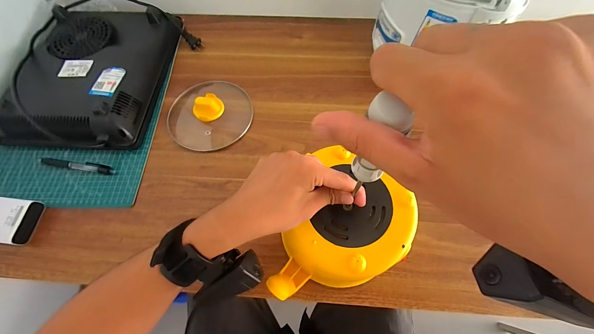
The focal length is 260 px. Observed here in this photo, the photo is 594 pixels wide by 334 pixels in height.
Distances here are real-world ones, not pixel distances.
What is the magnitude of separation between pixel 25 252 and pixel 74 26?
44.3 cm

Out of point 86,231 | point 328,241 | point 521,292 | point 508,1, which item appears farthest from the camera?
point 86,231

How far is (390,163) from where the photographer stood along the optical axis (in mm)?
119

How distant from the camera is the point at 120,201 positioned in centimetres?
42.4

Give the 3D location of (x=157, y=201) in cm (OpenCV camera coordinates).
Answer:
(-23.0, 5.6, 42.4)

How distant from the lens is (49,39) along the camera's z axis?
0.526 meters

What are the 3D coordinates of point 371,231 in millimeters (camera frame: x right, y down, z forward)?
(81, 70, 280)

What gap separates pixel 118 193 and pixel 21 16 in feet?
1.501

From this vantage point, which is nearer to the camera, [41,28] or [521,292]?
[521,292]

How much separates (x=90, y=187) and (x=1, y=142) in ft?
0.717

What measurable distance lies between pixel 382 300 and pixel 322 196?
203 mm

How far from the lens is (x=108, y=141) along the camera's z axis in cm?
44.4

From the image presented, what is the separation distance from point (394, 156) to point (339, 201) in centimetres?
15.4

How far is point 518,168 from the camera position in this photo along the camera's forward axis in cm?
8.6

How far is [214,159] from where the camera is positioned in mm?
456

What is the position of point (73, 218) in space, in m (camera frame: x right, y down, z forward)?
(-0.366, 0.084, 0.420)

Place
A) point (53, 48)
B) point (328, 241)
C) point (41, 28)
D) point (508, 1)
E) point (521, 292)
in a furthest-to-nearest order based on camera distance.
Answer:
1. point (41, 28)
2. point (53, 48)
3. point (508, 1)
4. point (328, 241)
5. point (521, 292)

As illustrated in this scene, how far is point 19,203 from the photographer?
389 mm

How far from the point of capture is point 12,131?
460mm

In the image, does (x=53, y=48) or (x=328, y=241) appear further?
(x=53, y=48)

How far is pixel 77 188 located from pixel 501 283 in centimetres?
56.8

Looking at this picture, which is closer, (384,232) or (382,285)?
(384,232)

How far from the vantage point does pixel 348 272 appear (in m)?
0.261
